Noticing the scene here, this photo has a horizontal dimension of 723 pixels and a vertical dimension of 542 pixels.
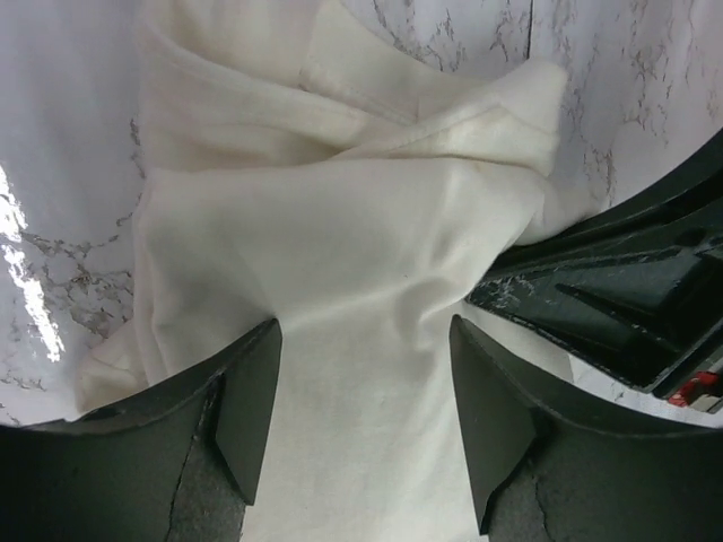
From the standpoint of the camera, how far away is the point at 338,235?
0.143 meters

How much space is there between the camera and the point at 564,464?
62 mm

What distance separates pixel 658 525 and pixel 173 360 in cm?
13.2

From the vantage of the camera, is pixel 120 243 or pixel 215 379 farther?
pixel 120 243

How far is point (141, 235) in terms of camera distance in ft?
0.420

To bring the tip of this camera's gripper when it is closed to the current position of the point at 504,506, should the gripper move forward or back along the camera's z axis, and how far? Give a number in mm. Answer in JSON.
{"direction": "back", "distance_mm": 60}

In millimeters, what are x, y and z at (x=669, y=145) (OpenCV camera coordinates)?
(185, -79, 269)

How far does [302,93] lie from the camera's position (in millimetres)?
139

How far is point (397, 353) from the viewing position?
17.4 centimetres

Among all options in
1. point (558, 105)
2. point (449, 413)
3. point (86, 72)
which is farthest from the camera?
point (449, 413)

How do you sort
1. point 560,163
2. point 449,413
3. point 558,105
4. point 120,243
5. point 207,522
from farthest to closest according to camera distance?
point 560,163
point 449,413
point 558,105
point 120,243
point 207,522

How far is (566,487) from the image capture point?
0.203ft

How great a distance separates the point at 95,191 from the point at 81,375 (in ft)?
0.207

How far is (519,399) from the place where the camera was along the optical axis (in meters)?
0.081

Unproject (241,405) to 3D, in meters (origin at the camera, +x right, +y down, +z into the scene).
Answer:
(-0.029, 0.031, 0.102)

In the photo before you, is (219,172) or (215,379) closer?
(215,379)

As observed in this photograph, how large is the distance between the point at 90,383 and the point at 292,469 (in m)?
0.080

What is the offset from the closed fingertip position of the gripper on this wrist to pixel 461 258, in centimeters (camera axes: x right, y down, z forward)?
(3.5, -2.4, 1.0)

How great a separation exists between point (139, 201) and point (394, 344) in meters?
0.102

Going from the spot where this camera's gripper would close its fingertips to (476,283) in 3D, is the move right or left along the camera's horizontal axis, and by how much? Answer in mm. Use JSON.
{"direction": "right", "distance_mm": 43}

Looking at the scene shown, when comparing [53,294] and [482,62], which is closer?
[53,294]

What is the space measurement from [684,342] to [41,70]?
222 mm

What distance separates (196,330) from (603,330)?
0.156 meters

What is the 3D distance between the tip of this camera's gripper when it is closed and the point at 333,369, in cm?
2.9

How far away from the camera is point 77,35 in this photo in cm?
11.6

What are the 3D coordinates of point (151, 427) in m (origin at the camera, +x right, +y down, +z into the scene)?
(-0.031, 0.022, 0.062)

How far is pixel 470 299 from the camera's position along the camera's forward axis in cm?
18.4
